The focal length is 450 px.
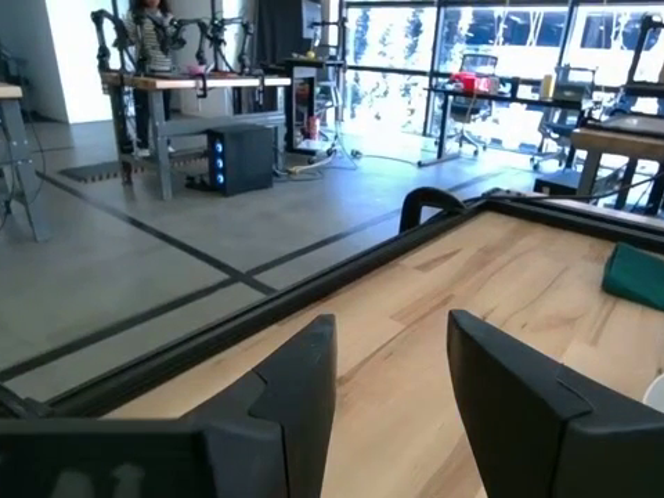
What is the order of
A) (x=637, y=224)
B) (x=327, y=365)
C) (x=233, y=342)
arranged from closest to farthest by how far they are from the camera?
(x=327, y=365)
(x=233, y=342)
(x=637, y=224)

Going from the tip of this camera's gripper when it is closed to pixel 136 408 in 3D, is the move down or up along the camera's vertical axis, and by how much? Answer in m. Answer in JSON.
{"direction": "down", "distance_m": 0.093}

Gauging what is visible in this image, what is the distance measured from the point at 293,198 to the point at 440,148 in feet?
6.778

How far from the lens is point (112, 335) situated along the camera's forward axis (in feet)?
6.081

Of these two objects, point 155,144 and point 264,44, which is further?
point 264,44

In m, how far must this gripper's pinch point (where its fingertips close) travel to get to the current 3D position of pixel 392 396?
0.254

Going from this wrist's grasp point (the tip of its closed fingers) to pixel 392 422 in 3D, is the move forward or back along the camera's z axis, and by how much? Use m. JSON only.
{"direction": "forward", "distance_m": 0.208}

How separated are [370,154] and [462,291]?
4.825 meters

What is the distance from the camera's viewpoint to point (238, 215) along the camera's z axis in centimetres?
328.6

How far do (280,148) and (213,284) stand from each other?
7.307 feet

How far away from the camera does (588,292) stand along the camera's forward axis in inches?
20.08

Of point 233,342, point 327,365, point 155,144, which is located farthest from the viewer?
point 155,144

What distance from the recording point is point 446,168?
4519 millimetres

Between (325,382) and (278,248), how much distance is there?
268.9 centimetres

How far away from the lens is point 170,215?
322.9cm

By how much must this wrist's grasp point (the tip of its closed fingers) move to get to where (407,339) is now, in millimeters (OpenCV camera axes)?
(56, 64, 303)

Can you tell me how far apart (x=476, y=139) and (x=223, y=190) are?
2.797 metres

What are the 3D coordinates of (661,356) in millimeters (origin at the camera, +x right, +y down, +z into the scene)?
(306, 99, 400)

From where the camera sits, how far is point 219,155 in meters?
3.572

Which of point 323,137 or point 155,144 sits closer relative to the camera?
point 155,144

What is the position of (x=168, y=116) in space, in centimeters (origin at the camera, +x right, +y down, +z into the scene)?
(-133.1, -107.5, 369.7)

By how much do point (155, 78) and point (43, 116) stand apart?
128.63 inches

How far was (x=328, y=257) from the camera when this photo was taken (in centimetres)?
265.2

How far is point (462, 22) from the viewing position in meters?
4.452

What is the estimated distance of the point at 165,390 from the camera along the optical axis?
1.114 ft

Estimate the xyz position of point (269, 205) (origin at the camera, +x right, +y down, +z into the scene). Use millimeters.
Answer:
(-481, -335, 3480)
